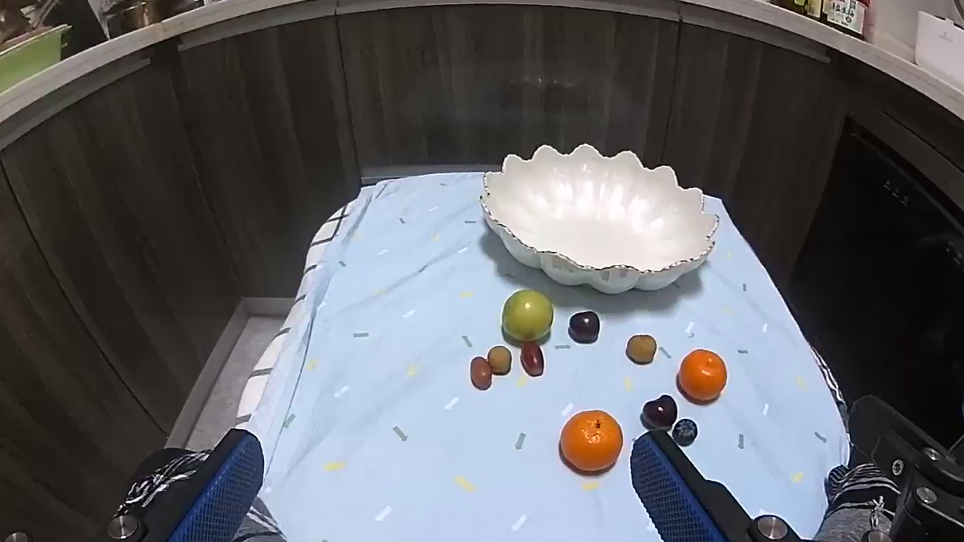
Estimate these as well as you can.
In the photo, is the white scalloped bowl at (607, 223) further right or further left than the light blue cloth at (425, 496)?

Right.

Taking the green apple as reference, does the blueberry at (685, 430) lie to the right or left of it in the picture?

Right.

compared to the white scalloped bowl at (607, 223), is the light blue cloth at (425, 496) farther from or closer to the camera?

Closer.

Taking the white scalloped bowl at (607, 223) as the reference, is the blueberry closer or farther from the camera's point of view?

Closer.

Toward the blueberry in the image: is the green apple moved up or down?

Down.

